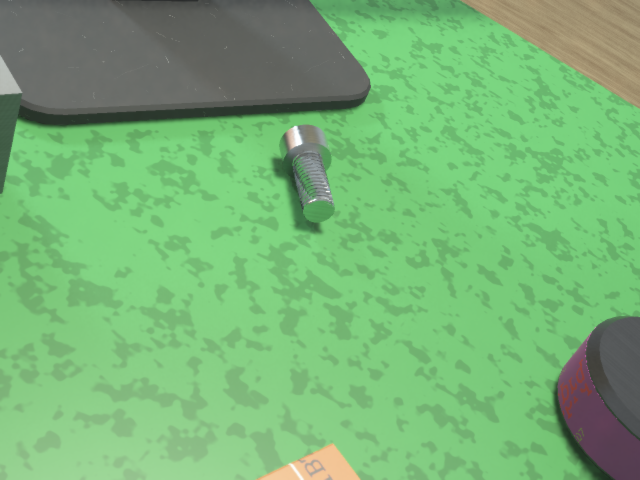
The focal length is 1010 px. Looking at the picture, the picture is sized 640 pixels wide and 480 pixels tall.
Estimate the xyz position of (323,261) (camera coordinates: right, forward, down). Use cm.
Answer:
(0.2, 47.7, 1.0)

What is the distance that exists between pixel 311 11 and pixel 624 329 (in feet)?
0.926

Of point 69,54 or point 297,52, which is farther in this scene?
point 297,52

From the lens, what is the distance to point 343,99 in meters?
0.567

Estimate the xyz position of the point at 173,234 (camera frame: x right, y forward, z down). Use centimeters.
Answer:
(-6.6, 45.4, -0.2)

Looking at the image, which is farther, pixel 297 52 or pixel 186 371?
pixel 297 52

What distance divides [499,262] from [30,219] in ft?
0.777

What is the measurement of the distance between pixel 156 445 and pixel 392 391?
110mm

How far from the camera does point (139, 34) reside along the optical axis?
0.540m

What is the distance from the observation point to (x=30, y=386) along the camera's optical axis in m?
0.371

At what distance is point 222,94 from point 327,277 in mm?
122

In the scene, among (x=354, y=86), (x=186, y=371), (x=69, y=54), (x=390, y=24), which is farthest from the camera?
(x=390, y=24)

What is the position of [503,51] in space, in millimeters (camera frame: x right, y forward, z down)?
(127, 698, -130)

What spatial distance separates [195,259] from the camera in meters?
0.448

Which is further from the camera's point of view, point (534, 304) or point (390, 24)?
point (390, 24)

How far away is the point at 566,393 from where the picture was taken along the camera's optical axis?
1.486ft

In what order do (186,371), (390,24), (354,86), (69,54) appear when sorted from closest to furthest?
(186,371)
(69,54)
(354,86)
(390,24)

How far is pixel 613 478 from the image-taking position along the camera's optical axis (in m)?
0.435

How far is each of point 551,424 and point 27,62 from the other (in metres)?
0.299

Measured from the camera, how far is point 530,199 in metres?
0.577

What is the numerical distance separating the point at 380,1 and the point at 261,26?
12.9cm

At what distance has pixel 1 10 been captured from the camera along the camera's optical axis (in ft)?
1.679

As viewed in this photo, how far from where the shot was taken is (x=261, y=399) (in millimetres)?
404
